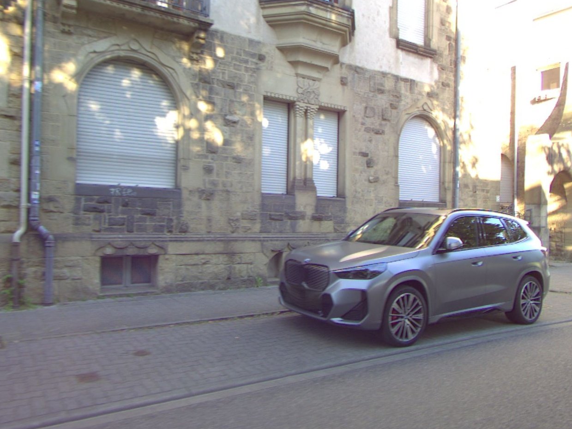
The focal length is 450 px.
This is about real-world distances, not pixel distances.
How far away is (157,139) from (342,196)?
436cm

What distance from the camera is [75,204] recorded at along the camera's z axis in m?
6.94

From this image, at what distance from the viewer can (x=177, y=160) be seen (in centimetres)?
800

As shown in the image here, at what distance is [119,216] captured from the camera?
7.29m

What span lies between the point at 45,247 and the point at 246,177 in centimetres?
385

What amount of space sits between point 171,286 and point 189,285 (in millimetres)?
341

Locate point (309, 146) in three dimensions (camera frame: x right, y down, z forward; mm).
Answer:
(494, -1435, 10049)

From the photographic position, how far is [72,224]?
22.7 ft

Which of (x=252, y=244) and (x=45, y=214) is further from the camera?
(x=252, y=244)

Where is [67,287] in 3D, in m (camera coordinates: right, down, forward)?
(-3.42, 1.09, 6.82)

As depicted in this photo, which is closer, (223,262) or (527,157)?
(223,262)

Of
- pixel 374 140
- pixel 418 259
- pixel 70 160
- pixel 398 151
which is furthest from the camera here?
pixel 398 151

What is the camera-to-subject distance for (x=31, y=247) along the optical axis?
650 cm

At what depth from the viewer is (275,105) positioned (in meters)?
9.53

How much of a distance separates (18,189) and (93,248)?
1412 millimetres

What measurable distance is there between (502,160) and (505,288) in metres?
13.9

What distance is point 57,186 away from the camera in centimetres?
676

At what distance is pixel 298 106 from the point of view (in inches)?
379

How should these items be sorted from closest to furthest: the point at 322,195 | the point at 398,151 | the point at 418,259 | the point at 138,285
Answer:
1. the point at 418,259
2. the point at 138,285
3. the point at 322,195
4. the point at 398,151

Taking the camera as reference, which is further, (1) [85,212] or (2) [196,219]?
(2) [196,219]

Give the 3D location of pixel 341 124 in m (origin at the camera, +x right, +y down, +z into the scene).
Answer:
(1.22, -1.94, 10.38)

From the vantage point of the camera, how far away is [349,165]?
10.5m

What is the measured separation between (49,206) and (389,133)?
7776 millimetres
